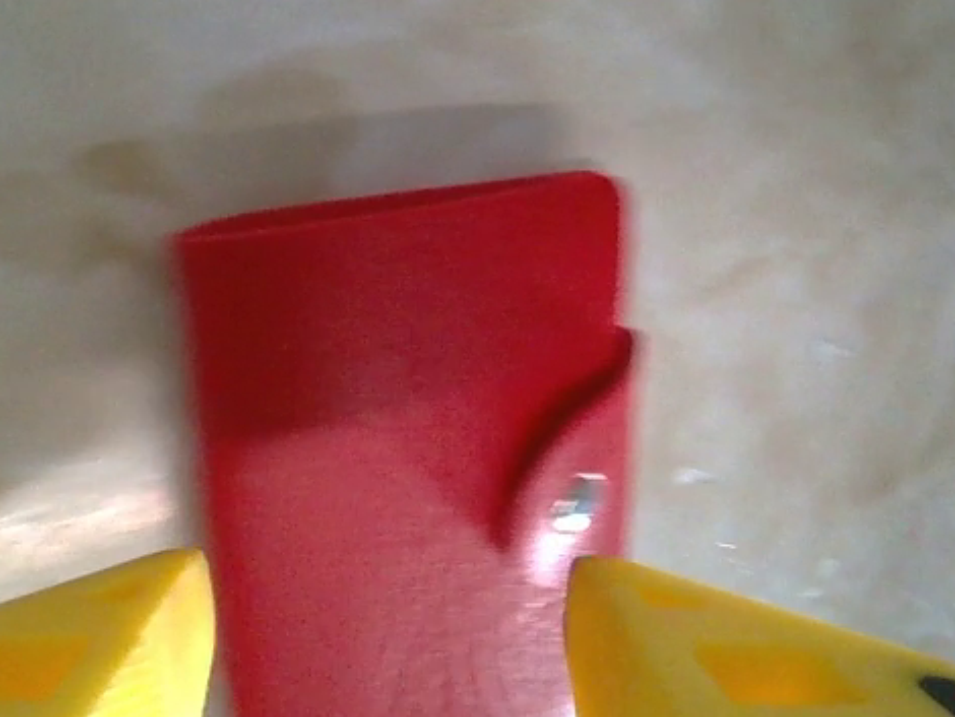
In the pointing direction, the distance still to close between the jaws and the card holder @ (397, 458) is 2.7 cm.
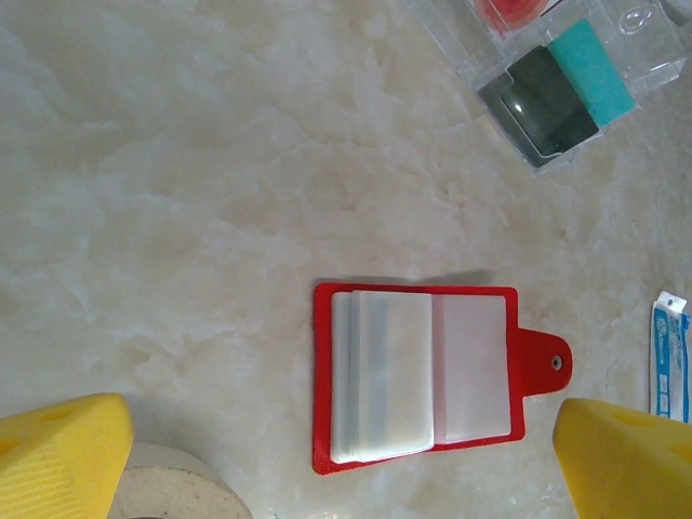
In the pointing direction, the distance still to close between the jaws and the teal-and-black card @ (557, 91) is 28.6 cm.
